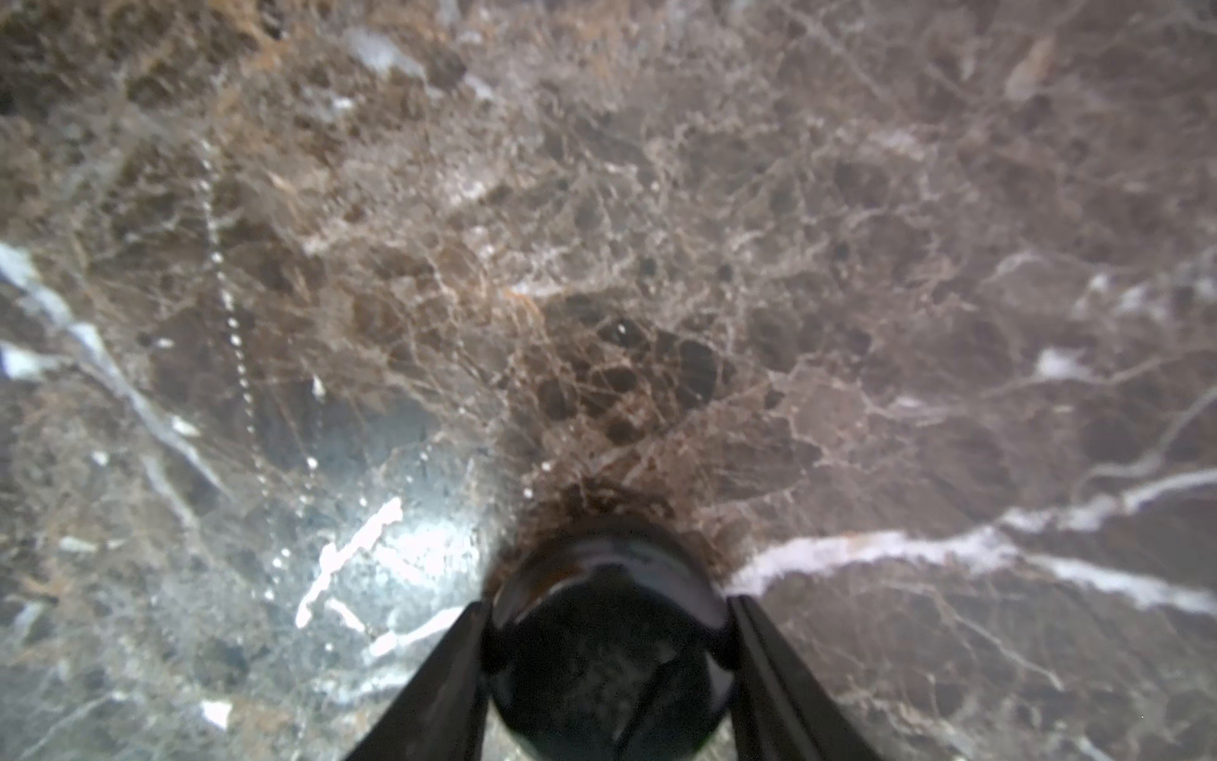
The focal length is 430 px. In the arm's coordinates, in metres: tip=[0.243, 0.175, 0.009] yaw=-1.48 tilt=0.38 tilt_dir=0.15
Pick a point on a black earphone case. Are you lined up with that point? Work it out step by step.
Black earphone case: at (609, 631)
Spot straight below the gripper: (606, 625)
Offset right in the picture: about 0.001 m
Offset up in the picture: about 0.009 m
Picture right, in the arm's axes = (cos(yaw), sin(yaw)) = (cos(-1.48), sin(-1.48)) = (0.091, -0.996)
Picture up, in the arm's axes = (-sin(yaw), cos(yaw)) = (0.996, 0.091)
Move = offset right * picture right + offset up * picture up = 0.001 * (0.091, -0.996) + 0.009 * (0.996, 0.091) = (0.009, 0.000) m
Target = tip + move = (0.243, 0.175) + (0.009, 0.000) = (0.252, 0.175) m
Distance to move = sqrt(0.009^2 + 0.000^2) = 0.009 m
Lined up (within 0.02 m)? 0.009 < 0.02, so yes
